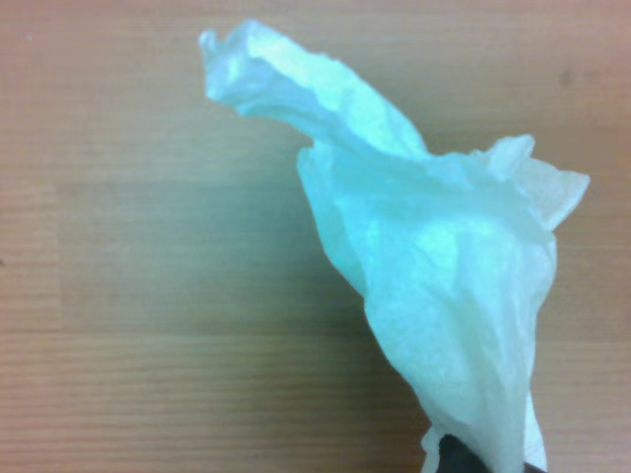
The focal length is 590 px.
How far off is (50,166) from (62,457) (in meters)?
0.070

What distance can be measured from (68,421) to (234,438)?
0.040m

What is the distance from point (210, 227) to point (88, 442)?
2.37 inches

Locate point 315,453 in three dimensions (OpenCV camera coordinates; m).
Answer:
(-0.002, 0.052, 0.144)

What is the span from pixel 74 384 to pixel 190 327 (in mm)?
32

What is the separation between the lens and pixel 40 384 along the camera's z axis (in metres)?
0.143

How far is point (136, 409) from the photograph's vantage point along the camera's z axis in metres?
0.143

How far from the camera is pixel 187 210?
14.2 centimetres

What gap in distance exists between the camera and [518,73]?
142 mm

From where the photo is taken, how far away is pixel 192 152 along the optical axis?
14.1 cm

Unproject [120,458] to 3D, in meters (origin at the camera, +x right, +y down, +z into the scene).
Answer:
(-0.049, 0.053, 0.144)

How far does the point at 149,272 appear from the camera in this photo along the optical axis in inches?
5.51

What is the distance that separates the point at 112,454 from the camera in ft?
0.473

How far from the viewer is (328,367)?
5.64 inches

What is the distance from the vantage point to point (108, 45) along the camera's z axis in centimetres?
13.9

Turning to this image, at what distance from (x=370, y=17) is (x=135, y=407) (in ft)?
0.358

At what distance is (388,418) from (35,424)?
0.085 meters

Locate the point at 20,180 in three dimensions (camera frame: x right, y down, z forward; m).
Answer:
(-0.070, -0.014, 0.137)
